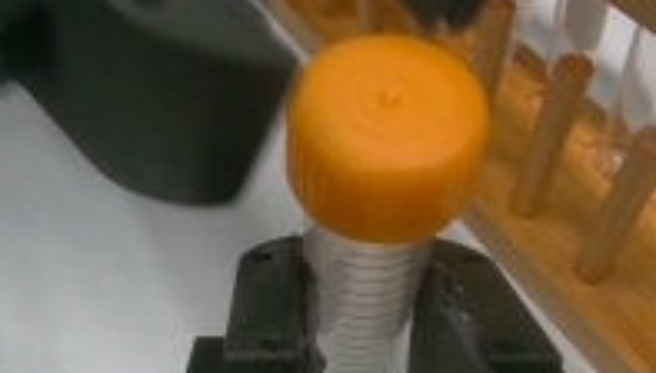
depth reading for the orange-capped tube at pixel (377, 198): 0.06 m
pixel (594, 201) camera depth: 0.24 m
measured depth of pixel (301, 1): 0.31 m
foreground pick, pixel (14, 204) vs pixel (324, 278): pixel (324, 278)
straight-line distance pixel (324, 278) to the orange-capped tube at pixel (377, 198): 0.03 m
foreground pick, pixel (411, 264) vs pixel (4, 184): pixel (411, 264)
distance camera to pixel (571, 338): 0.22 m
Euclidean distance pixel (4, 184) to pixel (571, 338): 0.20 m
